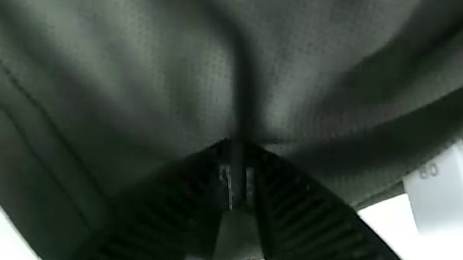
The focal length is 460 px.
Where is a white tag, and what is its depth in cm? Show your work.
Position in the image: (425, 188)
Opposite edges: (435, 157), (445, 227)
Size in the image = sqrt((445 - 435)^2 + (227 - 157)^2) = 71 px
Real size ≈ 1.9 cm
Depth = focal length * real size / size in the image = 460 * 1.9 / 71 = 12.3 cm
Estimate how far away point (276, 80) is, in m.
0.122
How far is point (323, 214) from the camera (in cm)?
9.6
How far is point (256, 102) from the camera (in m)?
0.125
